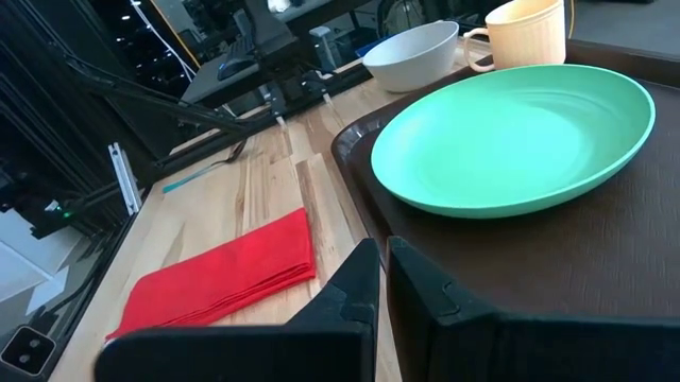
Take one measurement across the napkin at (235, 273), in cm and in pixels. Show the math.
Real size ~ 22.8 cm
Opposite edges: (120, 324), (311, 241)
Apparent size = sqrt((311 - 120)**2 + (324 - 241)**2) = 208 px
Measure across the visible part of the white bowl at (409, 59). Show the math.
Real size ~ 14.2 cm
Opposite edges: (372, 75), (456, 41)
Apparent size = sqrt((456 - 372)**2 + (75 - 41)**2) = 91 px
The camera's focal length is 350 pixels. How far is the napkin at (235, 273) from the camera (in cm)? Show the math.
Distance from the camera = focal length * real size / apparent size = 350 * 22.8 / 208 = 38.4 cm
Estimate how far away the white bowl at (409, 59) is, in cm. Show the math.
Distance from the camera = focal length * real size / apparent size = 350 * 14.2 / 91 = 54.6 cm
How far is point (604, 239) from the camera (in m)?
0.247
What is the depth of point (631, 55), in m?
0.376
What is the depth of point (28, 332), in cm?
36.9
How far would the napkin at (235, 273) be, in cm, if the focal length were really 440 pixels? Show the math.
Distance from the camera = focal length * real size / apparent size = 440 * 22.8 / 208 = 48.2 cm
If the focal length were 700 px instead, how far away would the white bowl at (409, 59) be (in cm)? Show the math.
Distance from the camera = focal length * real size / apparent size = 700 * 14.2 / 91 = 109.2 cm
